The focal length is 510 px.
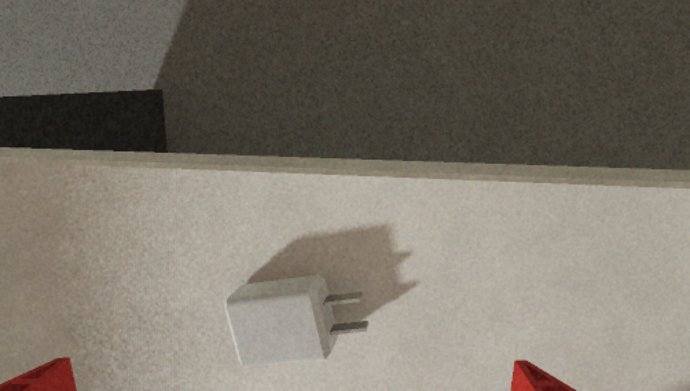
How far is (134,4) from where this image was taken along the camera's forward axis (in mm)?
883

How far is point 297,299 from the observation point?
0.20 meters

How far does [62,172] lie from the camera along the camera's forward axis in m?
0.23

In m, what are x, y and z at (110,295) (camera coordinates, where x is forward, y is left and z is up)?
(0.236, 0.109, -0.046)

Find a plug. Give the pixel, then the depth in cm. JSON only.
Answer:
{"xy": [286, 321], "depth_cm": 20.0}

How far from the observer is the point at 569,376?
0.660 feet

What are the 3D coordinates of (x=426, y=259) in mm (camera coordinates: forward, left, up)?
(202, -32, -25)

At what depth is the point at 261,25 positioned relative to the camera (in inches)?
33.35

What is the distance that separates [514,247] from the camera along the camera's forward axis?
7.63 inches

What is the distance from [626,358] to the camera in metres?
0.20

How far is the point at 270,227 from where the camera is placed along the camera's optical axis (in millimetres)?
212
